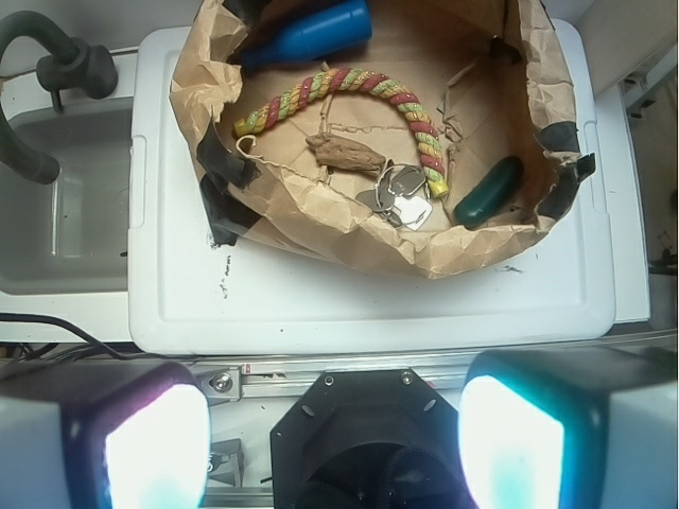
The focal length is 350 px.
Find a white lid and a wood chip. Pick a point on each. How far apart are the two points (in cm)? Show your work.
White lid: pixel (371, 303), depth ≈ 28.9 cm
Wood chip: pixel (346, 154), depth ≈ 28.3 cm
Difference in the image plane ≈ 12.4 cm
Depth difference = 28.9 - 28.3 = 0.6 cm
Total distance = sqrt(difference in the image plane^2 + depth difference^2) = sqrt(12.4^2 + 0.6^2) = 12.4 cm
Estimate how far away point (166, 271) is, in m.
0.297
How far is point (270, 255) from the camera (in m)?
0.294
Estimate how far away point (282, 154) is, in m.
0.293
